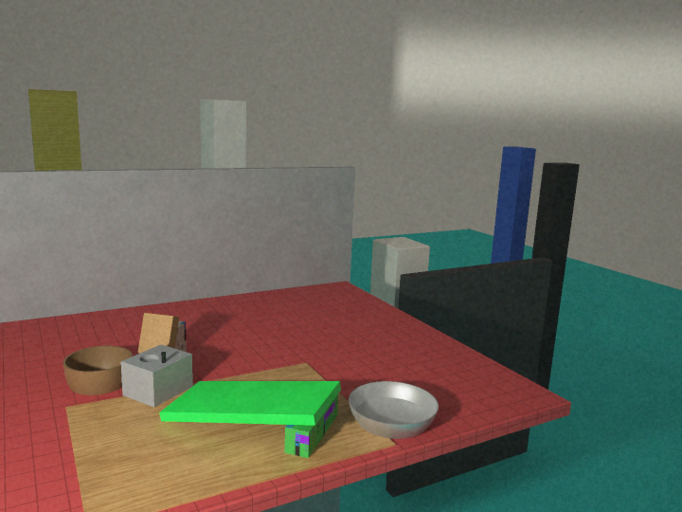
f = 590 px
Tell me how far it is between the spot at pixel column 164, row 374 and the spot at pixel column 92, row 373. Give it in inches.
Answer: About 4.9 inches.
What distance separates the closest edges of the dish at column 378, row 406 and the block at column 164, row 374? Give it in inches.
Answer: About 11.1 inches.
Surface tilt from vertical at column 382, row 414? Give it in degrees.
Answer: About 90 deg.
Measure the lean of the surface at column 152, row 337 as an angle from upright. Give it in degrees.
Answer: About 23 deg.
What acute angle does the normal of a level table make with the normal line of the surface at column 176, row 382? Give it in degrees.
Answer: About 90 deg.
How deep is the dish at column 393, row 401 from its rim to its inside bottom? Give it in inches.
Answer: About 1.0 inches.
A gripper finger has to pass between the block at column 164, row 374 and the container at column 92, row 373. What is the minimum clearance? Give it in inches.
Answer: About 0.8 inches.
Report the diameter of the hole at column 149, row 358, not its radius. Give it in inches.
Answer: About 1.2 inches.
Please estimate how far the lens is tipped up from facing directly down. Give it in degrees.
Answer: About 76 deg.
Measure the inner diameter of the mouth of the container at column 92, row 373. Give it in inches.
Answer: About 4.1 inches.
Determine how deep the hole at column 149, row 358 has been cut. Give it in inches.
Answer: About 0.3 inches.
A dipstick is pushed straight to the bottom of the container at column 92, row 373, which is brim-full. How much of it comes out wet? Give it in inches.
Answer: About 1.6 inches.
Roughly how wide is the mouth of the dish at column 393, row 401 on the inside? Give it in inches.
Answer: About 5.5 inches.
